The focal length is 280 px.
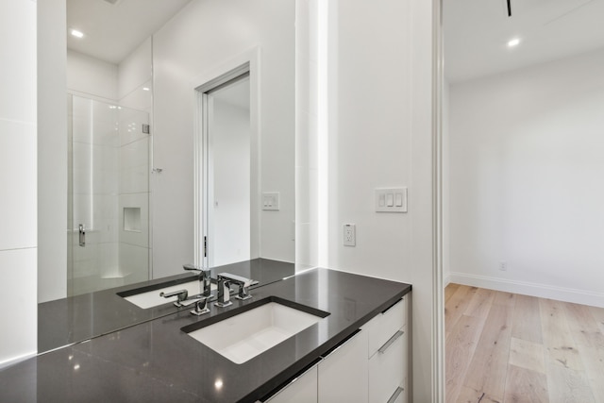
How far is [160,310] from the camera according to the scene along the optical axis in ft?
2.98

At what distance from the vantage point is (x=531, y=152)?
3.36m

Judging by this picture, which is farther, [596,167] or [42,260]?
[596,167]

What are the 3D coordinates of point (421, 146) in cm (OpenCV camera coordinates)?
(53, -24, 123)

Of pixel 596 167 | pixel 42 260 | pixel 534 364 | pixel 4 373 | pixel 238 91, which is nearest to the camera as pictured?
pixel 4 373

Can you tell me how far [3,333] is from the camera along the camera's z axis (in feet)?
1.96

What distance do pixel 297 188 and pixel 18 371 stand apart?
1.20 metres

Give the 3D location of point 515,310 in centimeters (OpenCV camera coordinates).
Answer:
(228, 116, 296)

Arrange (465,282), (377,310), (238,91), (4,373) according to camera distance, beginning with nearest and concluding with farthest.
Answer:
(4,373)
(377,310)
(238,91)
(465,282)

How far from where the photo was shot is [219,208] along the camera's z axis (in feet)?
3.84

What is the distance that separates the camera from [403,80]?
1.29m

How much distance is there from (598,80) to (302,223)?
3802 millimetres

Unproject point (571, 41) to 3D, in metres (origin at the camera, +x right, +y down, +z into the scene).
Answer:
(2.77, -1.64, 2.86)

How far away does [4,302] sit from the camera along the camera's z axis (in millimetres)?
596

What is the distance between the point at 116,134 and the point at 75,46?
0.24 metres

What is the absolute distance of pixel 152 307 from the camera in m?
0.91

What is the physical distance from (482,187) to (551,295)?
1.45 metres

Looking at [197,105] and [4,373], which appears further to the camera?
[197,105]

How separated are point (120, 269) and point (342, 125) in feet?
3.92

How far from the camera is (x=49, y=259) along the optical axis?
0.70 m

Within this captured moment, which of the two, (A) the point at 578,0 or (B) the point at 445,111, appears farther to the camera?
(B) the point at 445,111

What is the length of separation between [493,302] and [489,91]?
2647mm

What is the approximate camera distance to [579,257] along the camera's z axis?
3.09 metres
